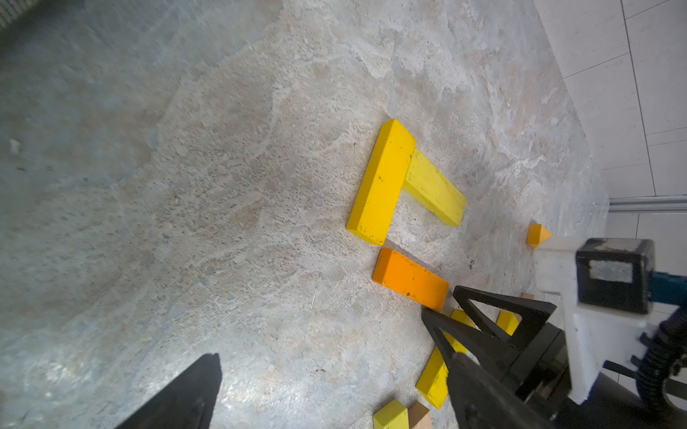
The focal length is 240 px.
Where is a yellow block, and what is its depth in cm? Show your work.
Pixel: (394, 146)
Edge pixels: (363, 239), (402, 125)
Size in pixels = √((402 - 363)² + (239 - 125)²) = 120 px
Real size ≈ 8.9 cm
Distance = focal length × real size / size in pixels = 240 × 8.9 / 120 = 17.8 cm
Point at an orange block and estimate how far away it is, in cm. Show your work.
Pixel: (399, 274)
Edge pixels: (404, 295), (418, 265)
Size in pixels = √((418 - 404)² + (295 - 265)²) = 33 px
Real size ≈ 2.7 cm
Distance = focal length × real size / size in pixels = 240 × 2.7 / 33 = 19.6 cm
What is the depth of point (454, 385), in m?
0.084
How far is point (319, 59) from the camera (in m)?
0.162
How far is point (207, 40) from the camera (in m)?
0.126
